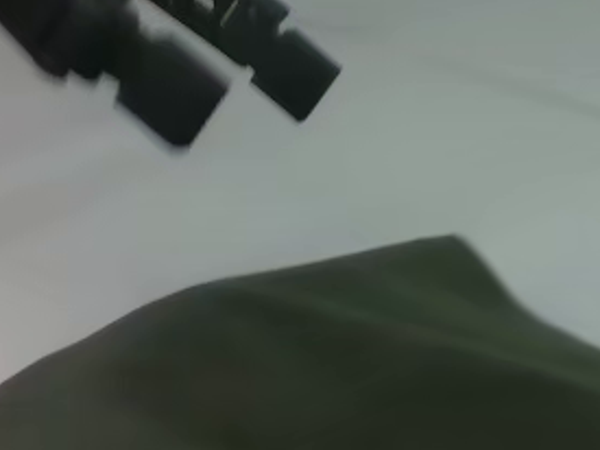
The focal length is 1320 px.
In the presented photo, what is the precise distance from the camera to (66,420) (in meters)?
0.432

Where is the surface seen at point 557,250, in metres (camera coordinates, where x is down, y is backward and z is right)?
(0.011, -0.551, 0.108)

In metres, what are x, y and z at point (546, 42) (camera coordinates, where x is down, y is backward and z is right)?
(-0.108, -0.773, 0.146)

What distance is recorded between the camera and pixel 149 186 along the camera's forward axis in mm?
668

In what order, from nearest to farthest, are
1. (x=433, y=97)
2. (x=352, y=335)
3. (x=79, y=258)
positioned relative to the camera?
1. (x=352, y=335)
2. (x=79, y=258)
3. (x=433, y=97)

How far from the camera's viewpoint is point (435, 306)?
19.33 inches

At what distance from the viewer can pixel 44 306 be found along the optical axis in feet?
1.874

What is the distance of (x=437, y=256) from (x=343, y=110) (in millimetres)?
215

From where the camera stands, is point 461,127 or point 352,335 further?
point 461,127

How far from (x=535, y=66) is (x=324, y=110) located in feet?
0.412

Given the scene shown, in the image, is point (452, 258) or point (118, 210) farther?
point (118, 210)

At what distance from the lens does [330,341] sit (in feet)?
1.502

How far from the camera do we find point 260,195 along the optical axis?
0.639 metres

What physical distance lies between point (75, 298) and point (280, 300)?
0.130m

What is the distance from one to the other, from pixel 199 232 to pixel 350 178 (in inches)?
3.13

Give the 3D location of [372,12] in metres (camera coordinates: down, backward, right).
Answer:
(-0.141, -0.867, 0.047)

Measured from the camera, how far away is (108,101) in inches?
30.86

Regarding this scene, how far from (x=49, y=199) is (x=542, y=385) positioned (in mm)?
323

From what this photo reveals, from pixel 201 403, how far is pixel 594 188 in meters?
0.240

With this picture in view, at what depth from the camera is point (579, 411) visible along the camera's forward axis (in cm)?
41.6

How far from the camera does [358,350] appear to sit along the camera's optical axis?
45.3cm

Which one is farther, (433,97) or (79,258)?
(433,97)

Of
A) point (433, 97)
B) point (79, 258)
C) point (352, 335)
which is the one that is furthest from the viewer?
point (433, 97)
